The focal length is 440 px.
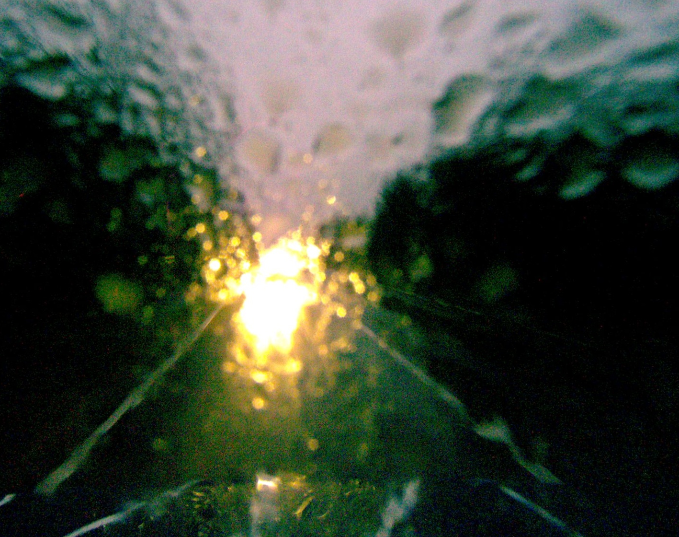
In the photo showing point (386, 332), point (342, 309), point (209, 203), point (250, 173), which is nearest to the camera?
point (386, 332)

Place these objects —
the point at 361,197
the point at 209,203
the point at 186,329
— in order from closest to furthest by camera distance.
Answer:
the point at 361,197 → the point at 186,329 → the point at 209,203

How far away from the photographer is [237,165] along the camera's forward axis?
1018 inches

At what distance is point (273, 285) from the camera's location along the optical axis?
77.3ft

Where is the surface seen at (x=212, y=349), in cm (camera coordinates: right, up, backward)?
(-228, -145, -757)

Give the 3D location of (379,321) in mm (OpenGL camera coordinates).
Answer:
(885, -1243, -10504)

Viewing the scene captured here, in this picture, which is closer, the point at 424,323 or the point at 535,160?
the point at 424,323

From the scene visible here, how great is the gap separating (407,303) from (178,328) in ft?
24.1

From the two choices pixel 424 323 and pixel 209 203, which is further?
pixel 209 203

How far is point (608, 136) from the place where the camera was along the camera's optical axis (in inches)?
877

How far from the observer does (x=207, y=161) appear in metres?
23.9

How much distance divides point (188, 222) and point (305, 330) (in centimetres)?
3539

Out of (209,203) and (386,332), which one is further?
(209,203)

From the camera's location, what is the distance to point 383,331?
9108mm

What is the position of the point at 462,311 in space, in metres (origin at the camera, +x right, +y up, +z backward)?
(3.25, -1.19, -12.60)

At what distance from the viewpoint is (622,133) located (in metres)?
23.5

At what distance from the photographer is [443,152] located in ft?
92.1

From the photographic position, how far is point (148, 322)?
1141cm

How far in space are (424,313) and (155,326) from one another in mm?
7076

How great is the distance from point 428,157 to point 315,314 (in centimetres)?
1852

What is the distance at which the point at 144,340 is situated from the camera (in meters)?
8.83

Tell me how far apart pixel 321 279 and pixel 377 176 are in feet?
83.5

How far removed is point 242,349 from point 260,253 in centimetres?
5523
